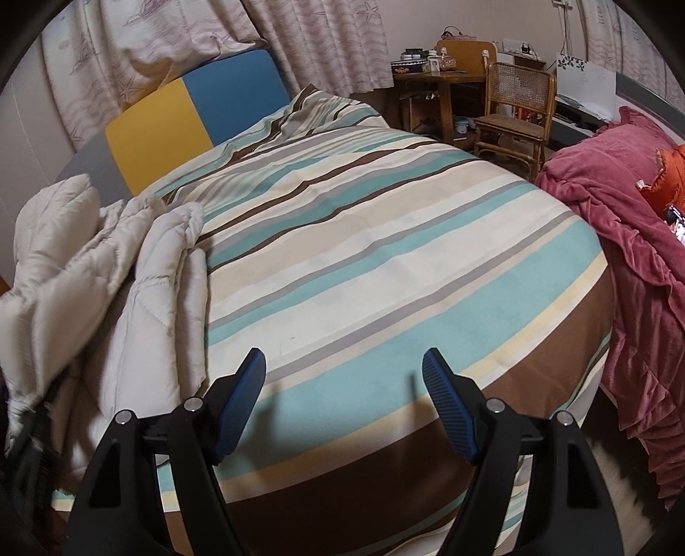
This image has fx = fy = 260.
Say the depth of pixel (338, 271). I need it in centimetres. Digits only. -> 22.6
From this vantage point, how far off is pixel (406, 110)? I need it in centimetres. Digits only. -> 129.7
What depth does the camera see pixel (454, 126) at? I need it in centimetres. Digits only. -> 126.5
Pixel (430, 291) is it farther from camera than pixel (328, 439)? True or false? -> True.
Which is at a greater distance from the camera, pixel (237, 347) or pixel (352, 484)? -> pixel (237, 347)
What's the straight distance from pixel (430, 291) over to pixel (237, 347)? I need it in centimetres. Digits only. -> 15.6
